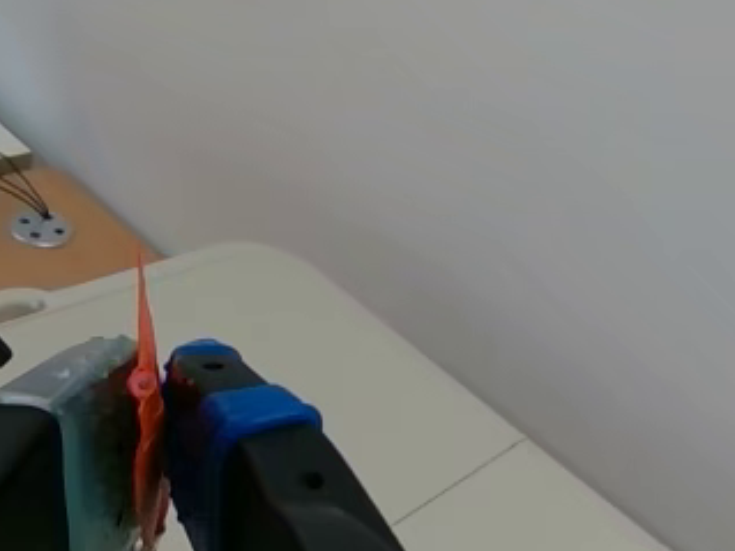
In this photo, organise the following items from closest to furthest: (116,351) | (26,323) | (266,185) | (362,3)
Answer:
(116,351)
(26,323)
(362,3)
(266,185)

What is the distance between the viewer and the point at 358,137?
0.845m

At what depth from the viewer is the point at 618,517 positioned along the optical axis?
608 mm

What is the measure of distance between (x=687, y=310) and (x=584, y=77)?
0.187 m

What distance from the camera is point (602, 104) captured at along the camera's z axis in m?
0.699

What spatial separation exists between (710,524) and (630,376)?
0.422ft

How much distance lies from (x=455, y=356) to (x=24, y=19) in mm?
714

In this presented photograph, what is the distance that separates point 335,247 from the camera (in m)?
0.896

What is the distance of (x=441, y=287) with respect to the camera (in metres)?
0.828

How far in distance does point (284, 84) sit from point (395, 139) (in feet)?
0.449

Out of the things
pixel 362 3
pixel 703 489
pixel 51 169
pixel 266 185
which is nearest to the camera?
pixel 703 489

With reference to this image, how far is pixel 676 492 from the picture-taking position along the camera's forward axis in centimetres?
73.2

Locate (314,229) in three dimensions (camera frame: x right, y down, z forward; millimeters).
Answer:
(-55, -45, 906)

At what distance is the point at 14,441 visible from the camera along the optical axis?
0.090 m

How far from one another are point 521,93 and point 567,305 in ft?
0.563

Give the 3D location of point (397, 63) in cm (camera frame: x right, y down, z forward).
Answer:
(2.3, -18.0, 80.1)

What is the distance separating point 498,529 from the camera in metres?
0.563

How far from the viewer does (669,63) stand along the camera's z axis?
0.664 metres

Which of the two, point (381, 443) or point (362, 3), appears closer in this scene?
point (381, 443)

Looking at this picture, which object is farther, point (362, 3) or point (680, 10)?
point (362, 3)

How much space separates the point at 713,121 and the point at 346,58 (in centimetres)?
32.1

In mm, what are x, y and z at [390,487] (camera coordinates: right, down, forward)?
(14, 133, 564)
